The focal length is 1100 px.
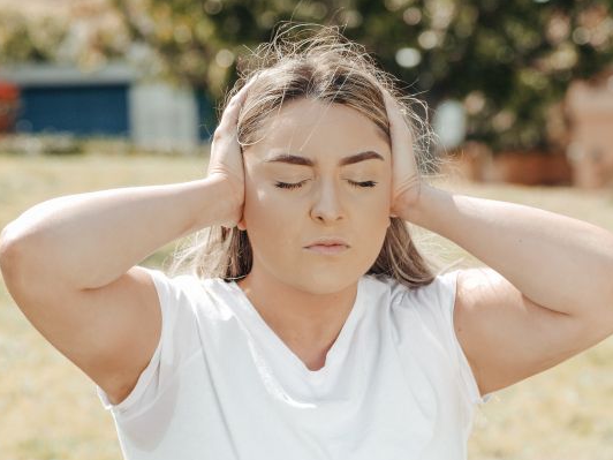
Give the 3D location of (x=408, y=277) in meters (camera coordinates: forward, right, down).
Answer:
(2.65, 0.25, 0.11)

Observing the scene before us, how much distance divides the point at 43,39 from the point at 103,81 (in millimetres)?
2021

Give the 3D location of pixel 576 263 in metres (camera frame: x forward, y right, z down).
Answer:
(2.39, 0.59, 0.07)

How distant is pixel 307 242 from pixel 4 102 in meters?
23.0

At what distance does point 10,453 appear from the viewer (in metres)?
5.47

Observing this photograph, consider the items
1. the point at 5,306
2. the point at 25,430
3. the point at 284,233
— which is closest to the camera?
the point at 284,233

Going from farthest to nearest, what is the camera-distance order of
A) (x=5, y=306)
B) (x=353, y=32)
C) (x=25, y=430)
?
(x=353, y=32), (x=5, y=306), (x=25, y=430)

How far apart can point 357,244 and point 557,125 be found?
103 ft

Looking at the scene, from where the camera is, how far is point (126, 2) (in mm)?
20637

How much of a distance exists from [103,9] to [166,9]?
20.4 feet

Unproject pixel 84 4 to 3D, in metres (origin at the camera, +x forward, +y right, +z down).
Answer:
(21.96, -4.39, -4.47)

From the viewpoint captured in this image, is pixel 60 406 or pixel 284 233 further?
pixel 60 406

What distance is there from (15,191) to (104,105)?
19.4m

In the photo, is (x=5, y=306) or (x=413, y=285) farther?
(x=5, y=306)

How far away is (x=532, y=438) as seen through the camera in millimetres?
5978

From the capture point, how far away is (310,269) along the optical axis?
2.35 m

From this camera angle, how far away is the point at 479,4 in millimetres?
15816

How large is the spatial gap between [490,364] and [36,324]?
39.2 inches

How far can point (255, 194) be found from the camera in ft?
7.86

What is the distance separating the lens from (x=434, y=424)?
2355mm

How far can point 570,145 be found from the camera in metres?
32.7

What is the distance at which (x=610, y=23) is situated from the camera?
16.5 metres

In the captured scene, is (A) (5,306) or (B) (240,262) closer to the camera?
(B) (240,262)
